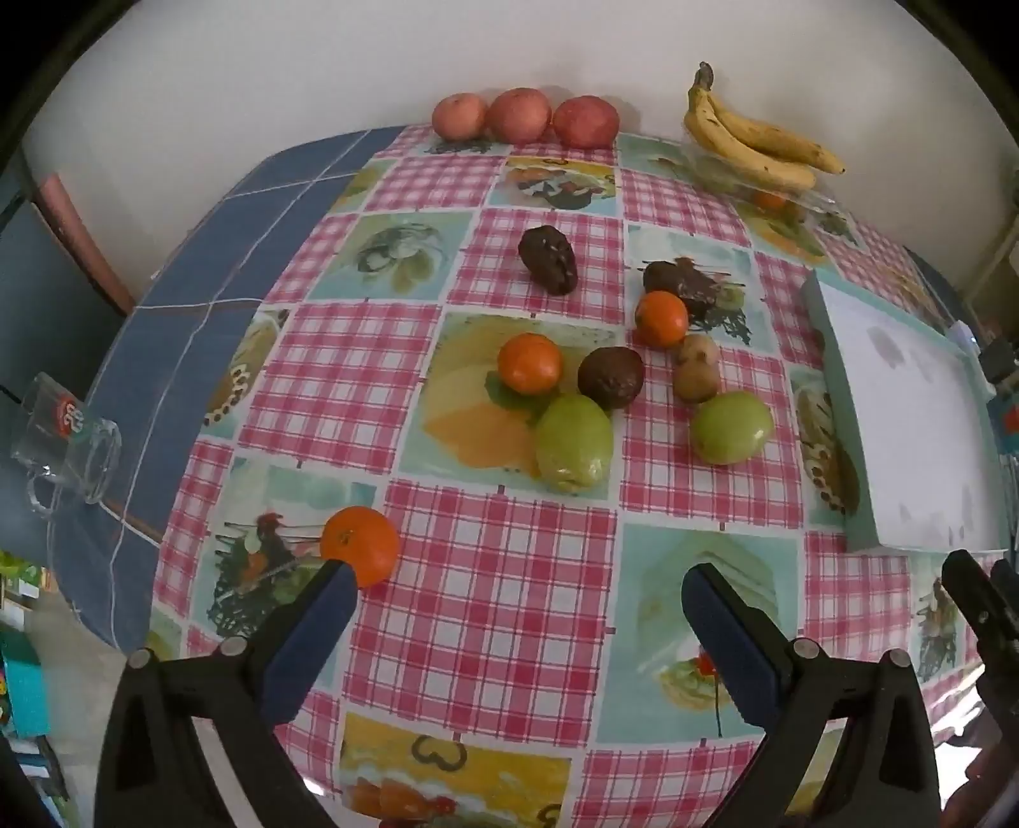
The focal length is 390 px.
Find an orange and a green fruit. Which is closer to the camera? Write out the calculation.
Orange: pixel (528, 360), depth ≈ 20.0 cm
Green fruit: pixel (574, 429), depth ≈ 17.9 cm
Compare the depths: 17.9 < 20.0
Closer: green fruit
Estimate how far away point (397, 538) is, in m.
0.18
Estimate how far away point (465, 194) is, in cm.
30.4
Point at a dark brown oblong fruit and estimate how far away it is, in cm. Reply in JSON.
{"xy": [610, 375], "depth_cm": 19.6}
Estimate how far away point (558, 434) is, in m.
0.18
